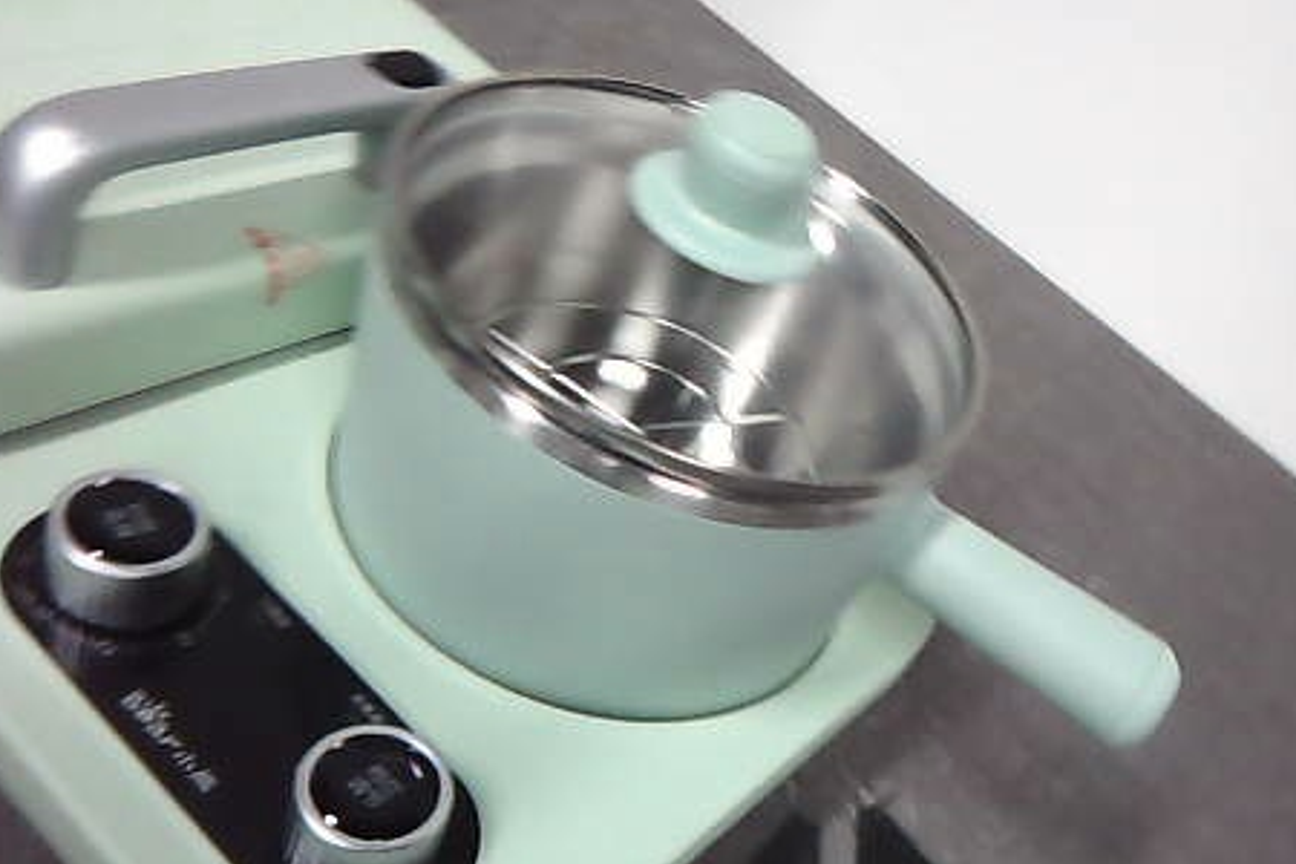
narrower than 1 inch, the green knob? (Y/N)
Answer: N
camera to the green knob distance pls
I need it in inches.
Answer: 12.0 inches
